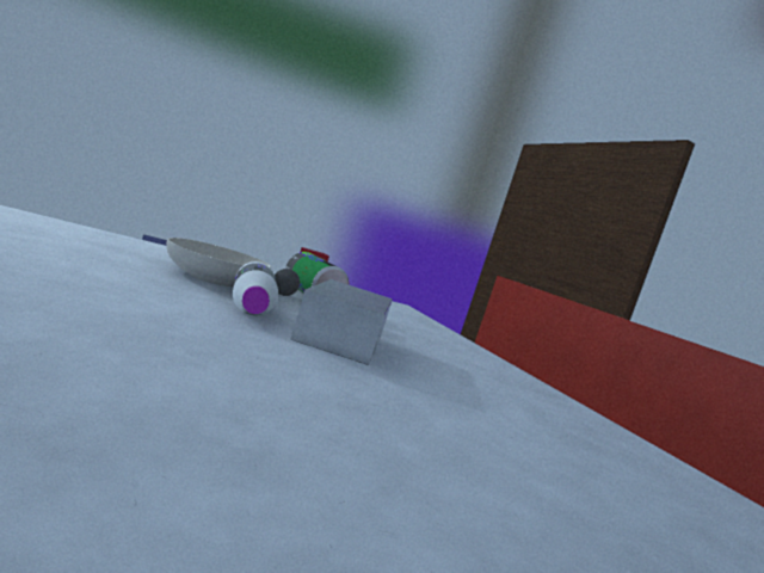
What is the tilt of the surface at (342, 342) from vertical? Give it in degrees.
roughly 0 degrees
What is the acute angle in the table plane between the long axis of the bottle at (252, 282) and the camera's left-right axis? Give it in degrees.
roughly 76 degrees
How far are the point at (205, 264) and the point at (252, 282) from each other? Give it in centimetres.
roughly 12.8 cm
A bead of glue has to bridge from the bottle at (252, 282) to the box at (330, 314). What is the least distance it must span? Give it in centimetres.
roughly 3.8 cm
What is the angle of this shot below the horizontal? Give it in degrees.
roughly 6 degrees
